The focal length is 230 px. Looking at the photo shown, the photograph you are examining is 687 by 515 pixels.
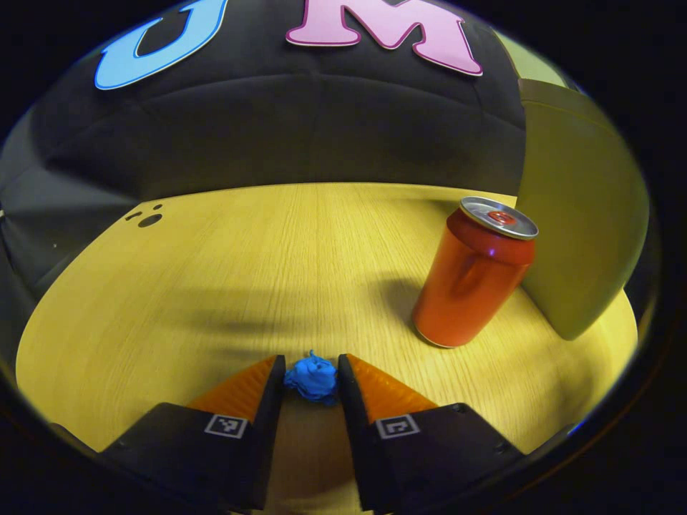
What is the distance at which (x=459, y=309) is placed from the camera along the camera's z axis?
0.126m

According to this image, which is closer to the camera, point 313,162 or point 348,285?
point 348,285

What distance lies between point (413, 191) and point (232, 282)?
0.394 metres

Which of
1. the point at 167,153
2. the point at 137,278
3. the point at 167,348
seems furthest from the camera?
the point at 167,153

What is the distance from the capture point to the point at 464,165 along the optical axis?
0.422 metres

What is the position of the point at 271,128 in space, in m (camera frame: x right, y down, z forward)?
(-0.112, -0.250, 0.316)

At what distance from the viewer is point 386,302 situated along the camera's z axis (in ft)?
0.663

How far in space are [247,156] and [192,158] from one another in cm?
11.2

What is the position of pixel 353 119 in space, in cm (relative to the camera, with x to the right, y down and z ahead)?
(2.7, -26.6, 32.4)

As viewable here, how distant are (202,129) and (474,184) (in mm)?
575

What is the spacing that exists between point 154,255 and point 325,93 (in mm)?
382

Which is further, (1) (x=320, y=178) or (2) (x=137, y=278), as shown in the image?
(1) (x=320, y=178)

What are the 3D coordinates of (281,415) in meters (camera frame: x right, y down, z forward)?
(-0.035, 0.114, 0.108)

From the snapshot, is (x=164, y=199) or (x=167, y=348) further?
(x=164, y=199)

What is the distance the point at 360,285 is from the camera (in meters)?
0.219

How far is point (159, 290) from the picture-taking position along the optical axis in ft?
0.616

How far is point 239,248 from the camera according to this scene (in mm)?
256

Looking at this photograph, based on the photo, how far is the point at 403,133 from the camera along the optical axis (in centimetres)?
35.2

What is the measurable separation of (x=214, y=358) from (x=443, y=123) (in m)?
0.528

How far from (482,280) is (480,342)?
103 millimetres

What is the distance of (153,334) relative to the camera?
14.3cm

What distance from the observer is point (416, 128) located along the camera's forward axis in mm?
344

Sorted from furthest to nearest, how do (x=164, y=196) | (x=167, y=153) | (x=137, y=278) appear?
(x=164, y=196) > (x=167, y=153) > (x=137, y=278)
